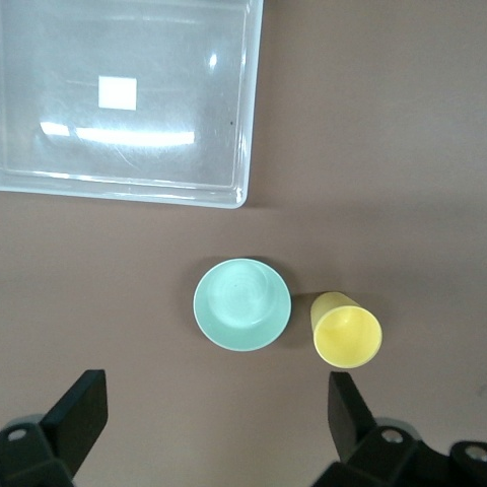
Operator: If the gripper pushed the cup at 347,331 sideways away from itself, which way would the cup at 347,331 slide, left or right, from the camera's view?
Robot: right
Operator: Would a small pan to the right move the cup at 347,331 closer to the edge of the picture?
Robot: no
